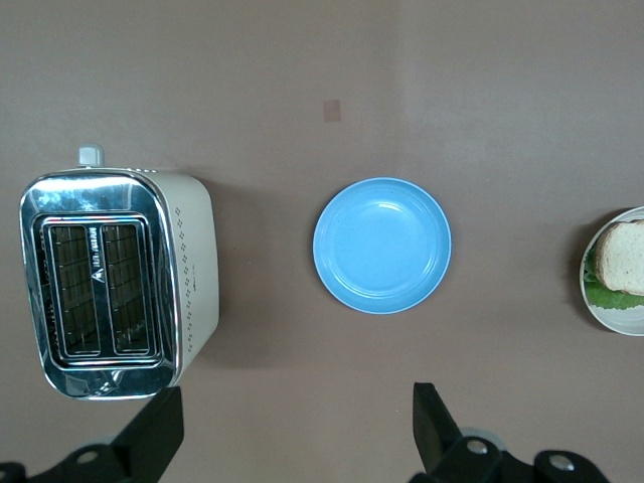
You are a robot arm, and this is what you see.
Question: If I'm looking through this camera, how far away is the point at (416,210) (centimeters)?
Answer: About 56.5 centimeters.

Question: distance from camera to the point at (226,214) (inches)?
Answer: About 22.5 inches.

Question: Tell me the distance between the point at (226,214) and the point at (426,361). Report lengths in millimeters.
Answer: About 381 millimeters.

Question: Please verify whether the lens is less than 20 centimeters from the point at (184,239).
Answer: No.

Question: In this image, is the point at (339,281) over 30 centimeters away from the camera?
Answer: Yes.

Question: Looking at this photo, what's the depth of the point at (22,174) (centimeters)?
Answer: About 55.8 centimeters.

